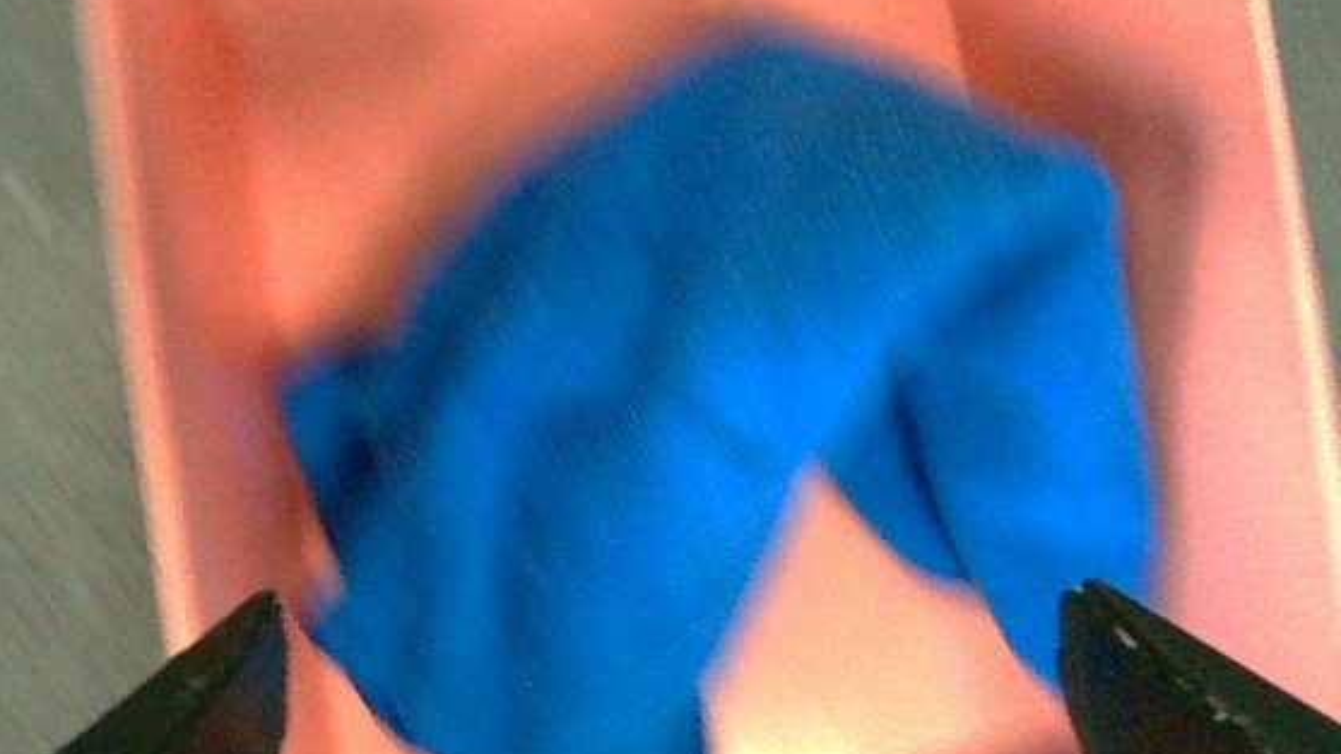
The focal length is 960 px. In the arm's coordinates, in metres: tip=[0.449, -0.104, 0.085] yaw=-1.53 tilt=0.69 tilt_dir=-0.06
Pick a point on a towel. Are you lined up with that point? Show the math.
Towel: at (716, 485)
Spot straight below the gripper: (556, 579)
Offset right in the image ≈ 0.034 m
Offset up in the image ≈ 0.022 m
Image right, in the arm's axes = (cos(yaw), sin(yaw)) = (cos(-1.53), sin(-1.53)) = (0.041, -0.999)
Image up, in the arm's axes = (-sin(yaw), cos(yaw)) = (0.999, 0.041)
Move = offset right × image right + offset up × image up = 0.034 × (0.041, -0.999) + 0.022 × (0.999, 0.041) = (0.023, -0.033) m
Goal = tip + move = (0.449, -0.104) + (0.023, -0.033) = (0.472, -0.137) m
Distance to move = √(0.023² + (-0.033)²) = 0.040 m
Lined up (within 0.02 m)? 0.040 ≥ 0.02, so no
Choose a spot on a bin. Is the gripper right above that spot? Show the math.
Bin: at (164, 362)
Spot straight below the gripper: (556, 579)
Offset right in the image ≈ -0.082 m
Offset up in the image ≈ 0.042 m
Image right, in the arm's axes = (cos(yaw), sin(yaw)) = (cos(-1.53), sin(-1.53)) = (0.041, -0.999)
Image up, in the arm's axes = (-sin(yaw), cos(yaw)) = (0.999, 0.041)
Move = offset right × image right + offset up × image up = -0.082 × (0.041, -0.999) + 0.042 × (0.999, 0.041) = (0.039, 0.084) m
Goal = tip + move = (0.449, -0.104) + (0.039, 0.084) = (0.488, -0.020) m
Distance to move = √(0.039² + 0.084²) = 0.093 m
Lined up (within 0.02 m)? 0.093 ≥ 0.02, so no
